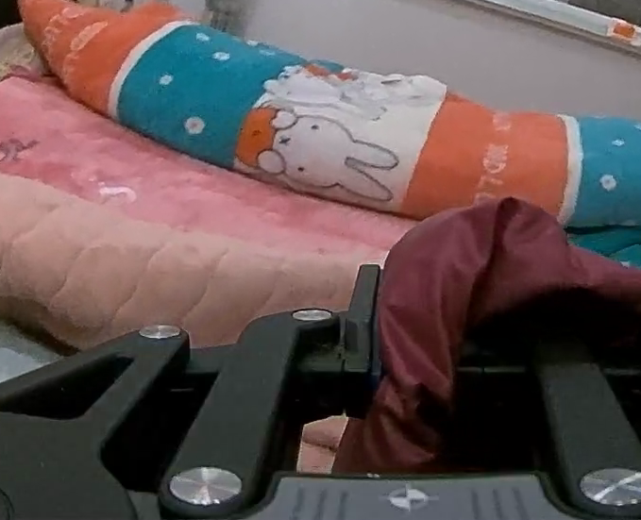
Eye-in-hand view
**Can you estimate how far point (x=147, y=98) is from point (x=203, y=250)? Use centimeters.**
64.9

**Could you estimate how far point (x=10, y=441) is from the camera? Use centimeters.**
7.2

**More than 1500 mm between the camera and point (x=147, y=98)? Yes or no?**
No.

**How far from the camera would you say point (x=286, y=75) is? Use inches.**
42.6

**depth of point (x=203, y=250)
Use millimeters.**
480

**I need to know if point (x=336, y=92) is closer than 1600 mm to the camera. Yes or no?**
Yes.

